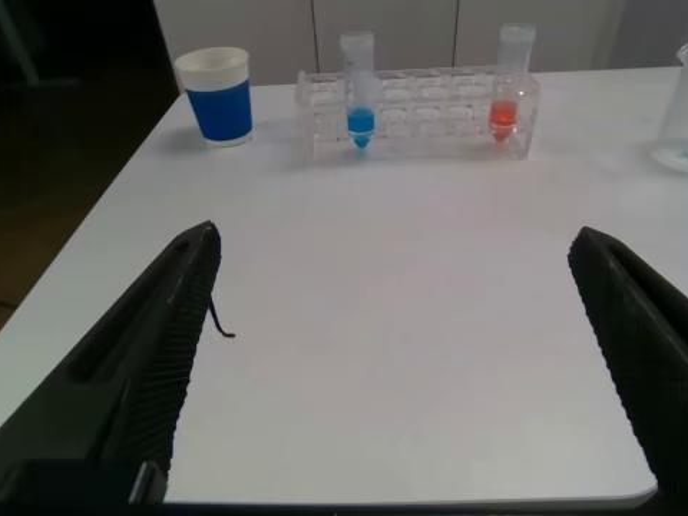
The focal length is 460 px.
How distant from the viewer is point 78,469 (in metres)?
0.061

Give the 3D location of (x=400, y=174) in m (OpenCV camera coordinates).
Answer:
(0.058, -0.085, 0.469)

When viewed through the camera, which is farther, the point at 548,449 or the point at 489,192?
the point at 489,192

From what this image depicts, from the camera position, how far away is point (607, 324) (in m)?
0.098

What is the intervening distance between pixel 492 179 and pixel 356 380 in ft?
0.860

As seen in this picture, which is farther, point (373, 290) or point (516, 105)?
point (516, 105)

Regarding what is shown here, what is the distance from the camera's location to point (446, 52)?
4.343ft

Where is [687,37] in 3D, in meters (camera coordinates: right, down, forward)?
(0.857, -0.549, 1.128)

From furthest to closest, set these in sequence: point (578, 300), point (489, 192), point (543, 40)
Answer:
point (543, 40) > point (489, 192) > point (578, 300)

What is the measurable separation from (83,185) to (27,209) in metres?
0.238

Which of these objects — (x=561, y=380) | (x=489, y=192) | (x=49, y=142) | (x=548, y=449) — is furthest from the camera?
(x=49, y=142)

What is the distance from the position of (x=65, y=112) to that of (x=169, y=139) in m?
2.638

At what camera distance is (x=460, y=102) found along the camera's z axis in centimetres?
46.4

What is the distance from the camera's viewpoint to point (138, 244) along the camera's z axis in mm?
410

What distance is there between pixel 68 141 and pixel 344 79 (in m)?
2.435

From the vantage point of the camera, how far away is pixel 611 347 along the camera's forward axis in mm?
97

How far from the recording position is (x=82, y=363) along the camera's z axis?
0.249ft

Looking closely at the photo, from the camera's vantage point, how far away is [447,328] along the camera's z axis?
12.43 inches

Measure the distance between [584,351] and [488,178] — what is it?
213 millimetres

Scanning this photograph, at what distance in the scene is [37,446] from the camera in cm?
6.3

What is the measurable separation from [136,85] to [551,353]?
3222 mm

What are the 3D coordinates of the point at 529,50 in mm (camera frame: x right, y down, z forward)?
(178, -198, 437)

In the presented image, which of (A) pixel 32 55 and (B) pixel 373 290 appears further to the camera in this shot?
(A) pixel 32 55
